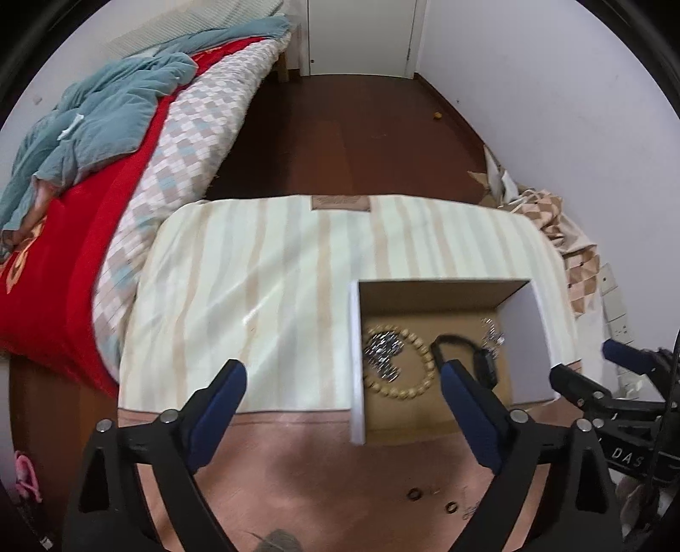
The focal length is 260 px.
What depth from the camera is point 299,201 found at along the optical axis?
1.046 feet

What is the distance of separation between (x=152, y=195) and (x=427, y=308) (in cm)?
41.5

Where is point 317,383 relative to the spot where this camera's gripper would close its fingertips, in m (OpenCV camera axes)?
(-0.022, 0.052, 0.097)

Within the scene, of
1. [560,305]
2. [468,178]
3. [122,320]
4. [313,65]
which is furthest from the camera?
[313,65]

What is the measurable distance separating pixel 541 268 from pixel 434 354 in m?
0.220

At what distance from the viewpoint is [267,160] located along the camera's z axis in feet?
3.369

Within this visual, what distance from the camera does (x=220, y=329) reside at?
24.1 centimetres

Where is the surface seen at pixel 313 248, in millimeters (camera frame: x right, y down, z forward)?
(-32, -44, 286)

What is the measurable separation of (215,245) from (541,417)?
443 millimetres

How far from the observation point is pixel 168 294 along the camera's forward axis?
25.5 cm

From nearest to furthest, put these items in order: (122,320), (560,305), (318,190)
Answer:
(122,320)
(560,305)
(318,190)

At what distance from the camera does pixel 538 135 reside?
0.684 meters

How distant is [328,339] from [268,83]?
7.008 feet

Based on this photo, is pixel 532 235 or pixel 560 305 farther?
pixel 532 235

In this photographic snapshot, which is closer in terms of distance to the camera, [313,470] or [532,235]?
[313,470]

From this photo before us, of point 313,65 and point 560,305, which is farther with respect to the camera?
point 313,65

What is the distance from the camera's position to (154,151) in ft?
1.132

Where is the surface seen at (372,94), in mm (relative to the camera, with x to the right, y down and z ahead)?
(208, -1325, 1405)

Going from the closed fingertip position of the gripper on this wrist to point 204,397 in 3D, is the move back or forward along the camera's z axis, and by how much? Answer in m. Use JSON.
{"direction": "back", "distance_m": 0.055}

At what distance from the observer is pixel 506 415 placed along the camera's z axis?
0.220ft

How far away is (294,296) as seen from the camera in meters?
0.258

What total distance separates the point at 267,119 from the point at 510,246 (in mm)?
1424

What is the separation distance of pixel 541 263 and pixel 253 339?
38.2 centimetres

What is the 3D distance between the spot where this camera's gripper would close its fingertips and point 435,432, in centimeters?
10.9

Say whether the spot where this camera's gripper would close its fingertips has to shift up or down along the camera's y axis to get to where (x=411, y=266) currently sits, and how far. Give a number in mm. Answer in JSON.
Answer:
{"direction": "up", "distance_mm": 59}

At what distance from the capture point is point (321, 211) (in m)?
0.306

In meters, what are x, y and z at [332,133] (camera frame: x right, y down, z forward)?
(-0.047, -0.770, 1.136)
